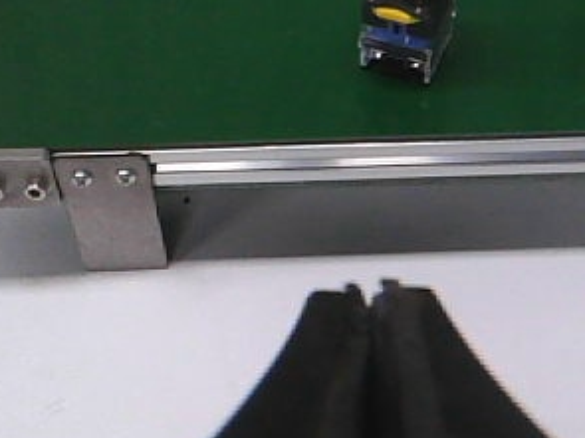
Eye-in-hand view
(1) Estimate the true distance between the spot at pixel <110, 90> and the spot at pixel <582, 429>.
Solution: 216mm
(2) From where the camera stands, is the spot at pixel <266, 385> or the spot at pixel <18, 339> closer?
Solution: the spot at pixel <266, 385>
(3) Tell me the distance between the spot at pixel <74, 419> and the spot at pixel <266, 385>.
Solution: 287mm
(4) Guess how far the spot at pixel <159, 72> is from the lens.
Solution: 380mm
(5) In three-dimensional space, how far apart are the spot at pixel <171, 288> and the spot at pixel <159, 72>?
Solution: 87mm
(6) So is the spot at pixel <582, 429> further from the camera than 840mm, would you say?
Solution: no
